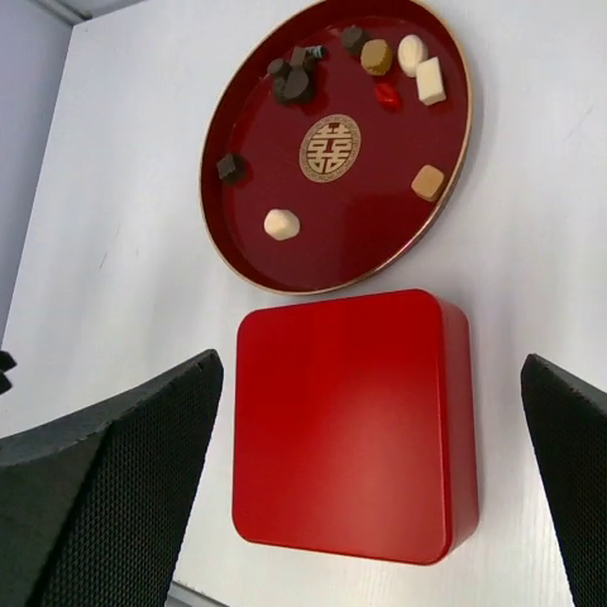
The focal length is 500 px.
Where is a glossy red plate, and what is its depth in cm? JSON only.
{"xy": [364, 215], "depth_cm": 45.1}
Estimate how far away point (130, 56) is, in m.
0.678
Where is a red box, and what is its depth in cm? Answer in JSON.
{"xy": [355, 436], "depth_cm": 34.9}
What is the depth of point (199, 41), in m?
0.615
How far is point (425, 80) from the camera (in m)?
0.427
